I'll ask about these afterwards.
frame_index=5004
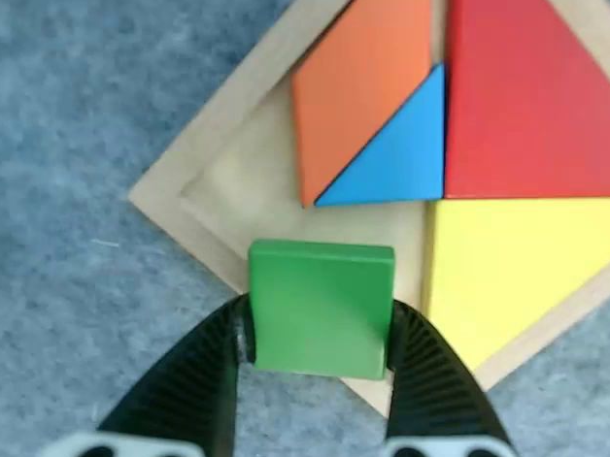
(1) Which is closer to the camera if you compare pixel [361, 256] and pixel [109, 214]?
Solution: Pixel [361, 256].
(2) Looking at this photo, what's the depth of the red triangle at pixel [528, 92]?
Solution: 11.0 centimetres.
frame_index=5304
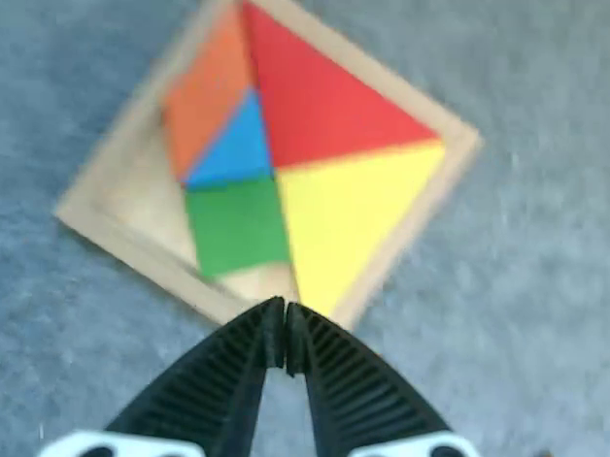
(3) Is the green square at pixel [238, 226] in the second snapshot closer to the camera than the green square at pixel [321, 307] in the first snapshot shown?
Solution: No.
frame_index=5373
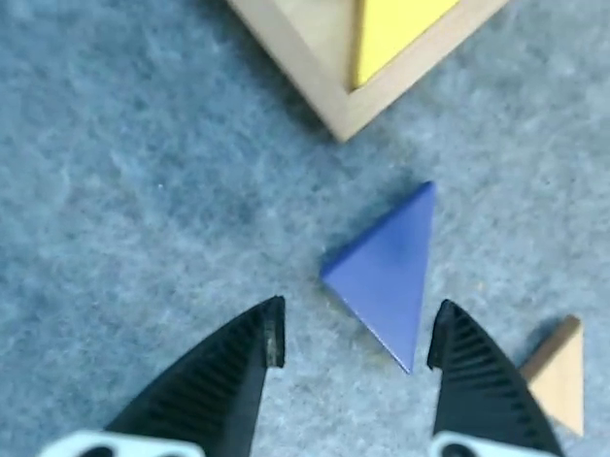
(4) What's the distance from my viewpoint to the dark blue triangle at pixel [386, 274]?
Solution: 14.4 centimetres.
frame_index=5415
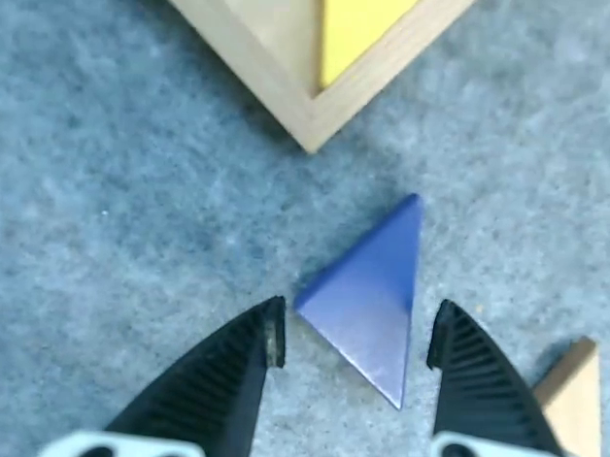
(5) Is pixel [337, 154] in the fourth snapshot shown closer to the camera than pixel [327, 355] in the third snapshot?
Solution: Yes.
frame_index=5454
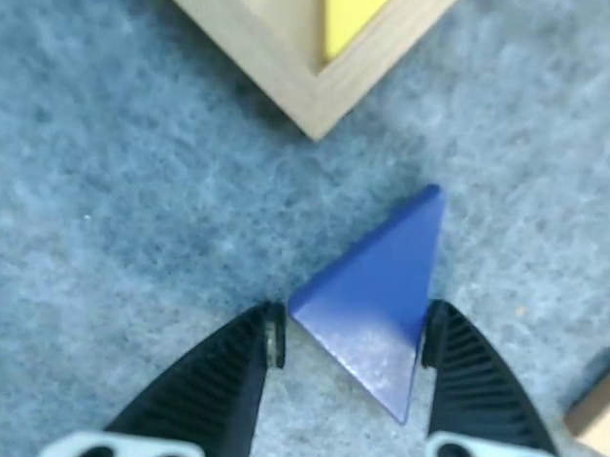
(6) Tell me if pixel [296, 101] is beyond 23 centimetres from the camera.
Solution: No.
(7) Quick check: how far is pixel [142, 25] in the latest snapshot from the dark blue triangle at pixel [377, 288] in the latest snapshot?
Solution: 7.9 centimetres.
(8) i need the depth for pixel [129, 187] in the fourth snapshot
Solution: 12.1 centimetres.
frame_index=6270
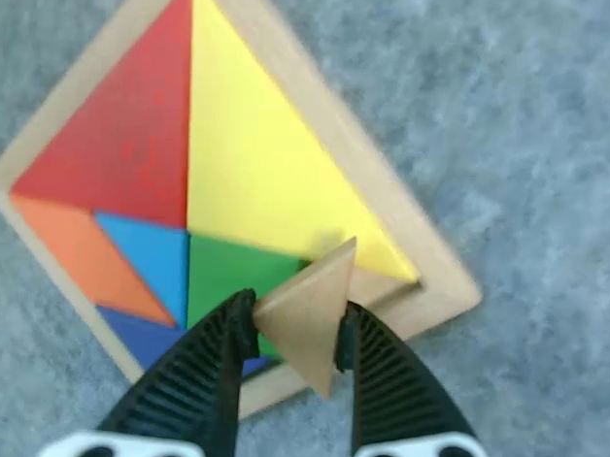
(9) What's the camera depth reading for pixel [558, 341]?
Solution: 11.5 centimetres.
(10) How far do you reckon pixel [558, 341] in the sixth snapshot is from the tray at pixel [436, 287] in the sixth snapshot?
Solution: 3.6 centimetres.
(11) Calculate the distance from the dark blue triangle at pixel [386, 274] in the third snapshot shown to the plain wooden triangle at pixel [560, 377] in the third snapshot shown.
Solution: 7.8 centimetres.
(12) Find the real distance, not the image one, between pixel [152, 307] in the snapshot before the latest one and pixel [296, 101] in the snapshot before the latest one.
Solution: 6.5 centimetres.
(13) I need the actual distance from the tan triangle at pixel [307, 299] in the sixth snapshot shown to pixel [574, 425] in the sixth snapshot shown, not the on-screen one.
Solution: 8.3 centimetres.
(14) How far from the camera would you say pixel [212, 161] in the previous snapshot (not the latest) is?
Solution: 10.5 centimetres.
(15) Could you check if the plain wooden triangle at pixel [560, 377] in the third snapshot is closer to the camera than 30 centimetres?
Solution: Yes.
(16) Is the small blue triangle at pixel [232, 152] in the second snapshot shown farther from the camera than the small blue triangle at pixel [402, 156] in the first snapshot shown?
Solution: Yes.
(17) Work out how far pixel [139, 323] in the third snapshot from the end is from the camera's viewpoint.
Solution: 12.9 centimetres.
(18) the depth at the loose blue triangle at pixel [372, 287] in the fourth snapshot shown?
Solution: 12.6 centimetres.
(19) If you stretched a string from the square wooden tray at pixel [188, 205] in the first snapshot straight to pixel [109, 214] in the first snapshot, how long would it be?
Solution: 2.6 centimetres.
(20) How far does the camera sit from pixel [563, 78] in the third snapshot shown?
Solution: 14.6 centimetres.
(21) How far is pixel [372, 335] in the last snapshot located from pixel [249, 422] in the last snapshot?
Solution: 7.9 centimetres.
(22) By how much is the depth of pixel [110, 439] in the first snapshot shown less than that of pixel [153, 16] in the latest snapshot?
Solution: 4.5 centimetres.
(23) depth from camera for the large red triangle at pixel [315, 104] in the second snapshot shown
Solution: 17.0 centimetres.
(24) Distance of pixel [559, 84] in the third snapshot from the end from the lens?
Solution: 12.4 centimetres.
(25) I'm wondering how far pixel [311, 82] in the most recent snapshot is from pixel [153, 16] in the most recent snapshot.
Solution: 4.7 centimetres.
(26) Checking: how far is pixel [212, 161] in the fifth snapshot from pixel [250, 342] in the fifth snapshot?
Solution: 4.4 centimetres.
